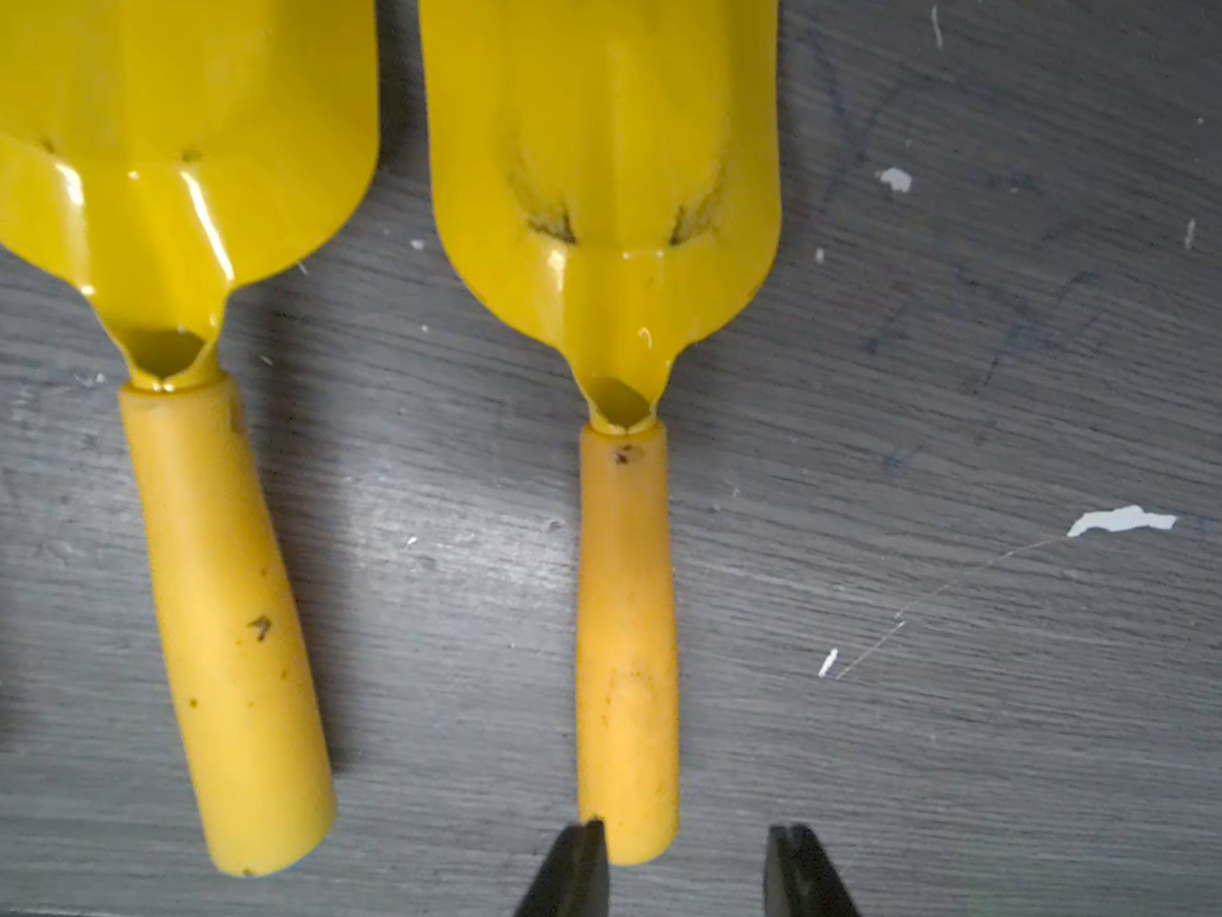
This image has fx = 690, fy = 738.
Input: Say the depth of the wooden handle located at <237, 666>.
Output: 0.128 metres
Input: Sanity check: how long is the wooden handle located at <237, 666> really?
Output: 0.094 metres
